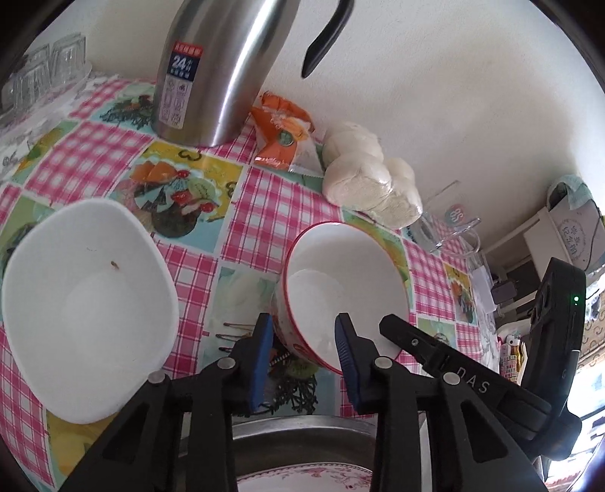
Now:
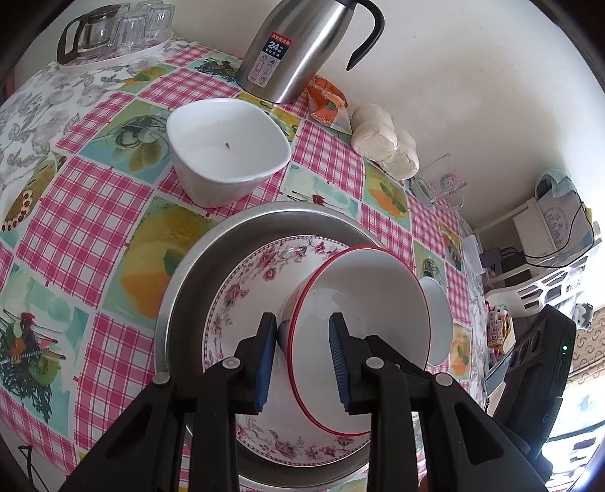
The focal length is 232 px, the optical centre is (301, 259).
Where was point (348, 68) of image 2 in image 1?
[304, 74]
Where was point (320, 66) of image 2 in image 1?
[263, 77]
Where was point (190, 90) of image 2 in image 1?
[80, 162]
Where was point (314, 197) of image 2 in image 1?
hidden
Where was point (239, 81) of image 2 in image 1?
[154, 124]
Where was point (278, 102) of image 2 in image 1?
[209, 145]
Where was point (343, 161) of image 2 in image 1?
hidden
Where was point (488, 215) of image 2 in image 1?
[495, 232]
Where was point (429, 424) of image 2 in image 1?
on the gripper
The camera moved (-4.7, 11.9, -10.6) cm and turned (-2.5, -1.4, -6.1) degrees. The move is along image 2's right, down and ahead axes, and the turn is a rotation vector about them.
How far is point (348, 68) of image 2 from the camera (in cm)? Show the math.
In image 1: (304, 74)
Lens distortion: too large to triangulate
Depth ≈ 26.8 cm
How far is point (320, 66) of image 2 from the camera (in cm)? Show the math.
In image 1: (263, 77)
Lens distortion: too large to triangulate
Depth ≈ 29.3 cm
